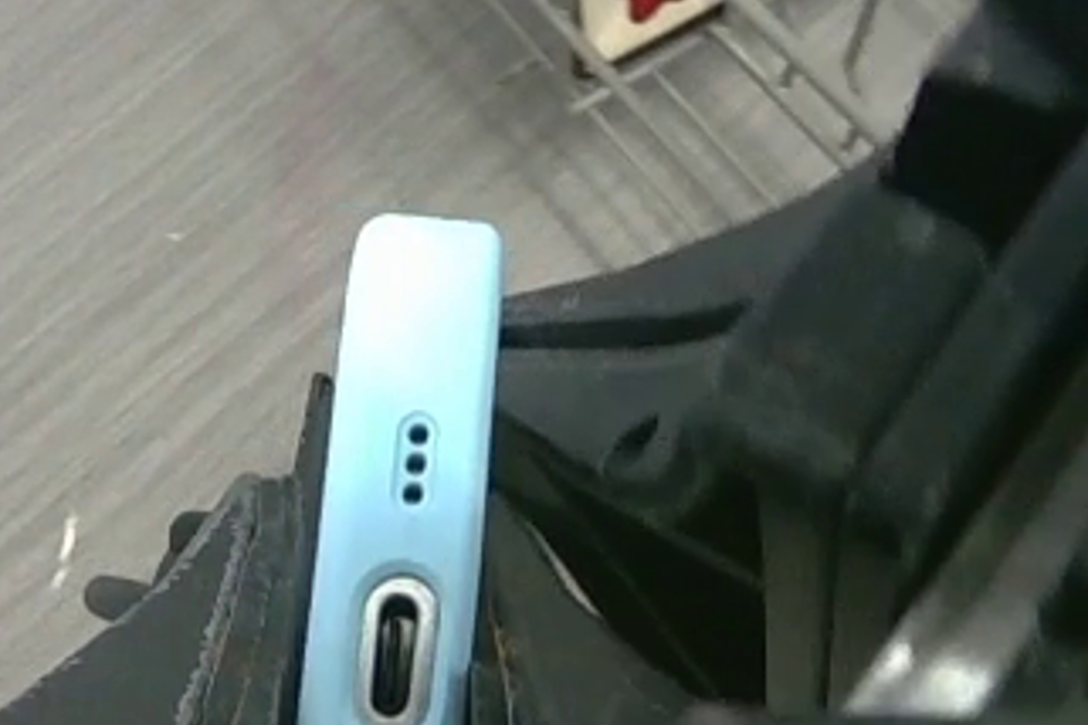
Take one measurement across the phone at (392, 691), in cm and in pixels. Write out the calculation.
Actual size: about 1.1 cm
Edge pixels: (299, 683), (461, 697)
Size in pixels = sqrt((461 - 299)^2 + (697 - 683)^2) = 163 px
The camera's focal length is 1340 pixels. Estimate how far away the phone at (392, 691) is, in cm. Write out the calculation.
Depth = focal length * actual size / size in pixels = 1340 * 1.1 / 163 = 9.0 cm
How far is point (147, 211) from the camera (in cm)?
46.0
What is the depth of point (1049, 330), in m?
0.08
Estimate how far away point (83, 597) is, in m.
0.41
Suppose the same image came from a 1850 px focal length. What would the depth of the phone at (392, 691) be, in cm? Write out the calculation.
Depth = focal length * actual size / size in pixels = 1850 * 1.1 / 163 = 12.5 cm
